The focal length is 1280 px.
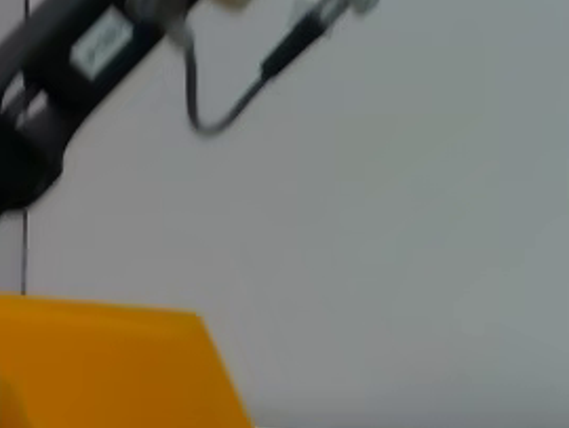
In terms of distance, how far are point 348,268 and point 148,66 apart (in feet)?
0.599

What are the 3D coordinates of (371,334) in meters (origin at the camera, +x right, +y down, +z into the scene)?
(0.055, 0.076, 0.804)

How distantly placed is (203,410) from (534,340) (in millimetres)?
313

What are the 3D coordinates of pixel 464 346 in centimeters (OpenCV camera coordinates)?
(11.1, 8.2, 78.9)

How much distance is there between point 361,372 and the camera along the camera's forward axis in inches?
31.80

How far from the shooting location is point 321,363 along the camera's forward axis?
81.4 centimetres

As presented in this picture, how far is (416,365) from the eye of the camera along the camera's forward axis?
0.798 metres

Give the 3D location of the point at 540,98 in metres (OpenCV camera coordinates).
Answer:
(0.154, -0.070, 0.766)

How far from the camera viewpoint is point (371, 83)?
2.598 ft

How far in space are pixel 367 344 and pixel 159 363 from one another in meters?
0.293

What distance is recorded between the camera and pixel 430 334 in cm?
79.4

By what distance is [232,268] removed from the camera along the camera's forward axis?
0.824 meters

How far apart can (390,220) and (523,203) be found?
0.272 feet

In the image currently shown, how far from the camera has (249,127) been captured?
81.4cm

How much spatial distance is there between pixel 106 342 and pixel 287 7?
1.078ft

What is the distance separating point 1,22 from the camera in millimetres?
808

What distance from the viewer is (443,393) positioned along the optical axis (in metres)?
0.794

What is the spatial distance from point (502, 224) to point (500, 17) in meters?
0.125
